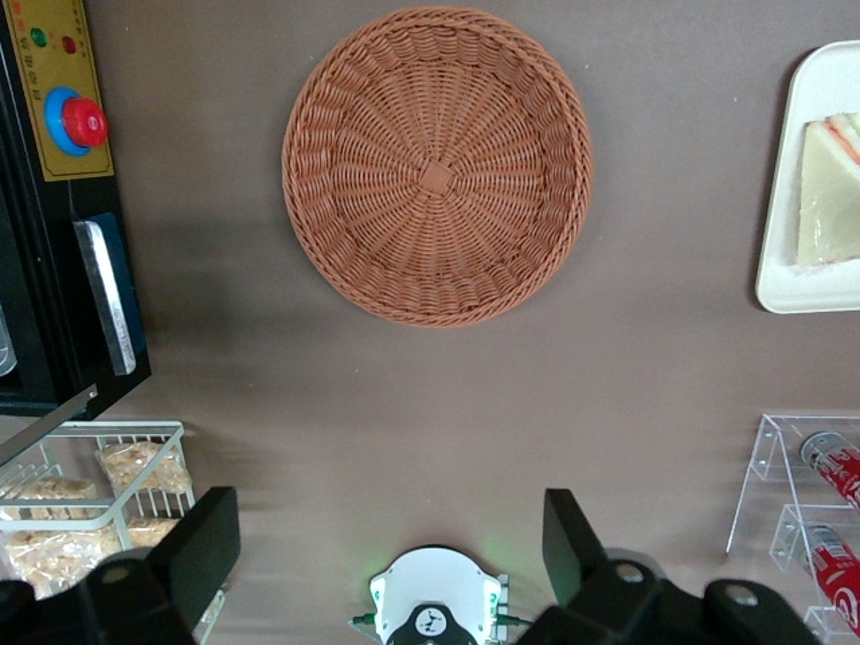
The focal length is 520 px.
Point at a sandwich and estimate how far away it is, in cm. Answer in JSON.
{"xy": [828, 235], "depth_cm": 54.3}
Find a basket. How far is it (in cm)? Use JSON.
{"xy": [437, 155], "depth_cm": 51.9}
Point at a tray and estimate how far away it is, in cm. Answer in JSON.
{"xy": [823, 90], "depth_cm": 49.6}
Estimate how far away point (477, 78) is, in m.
0.493
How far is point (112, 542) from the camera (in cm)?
55.8
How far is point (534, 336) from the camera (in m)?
0.605
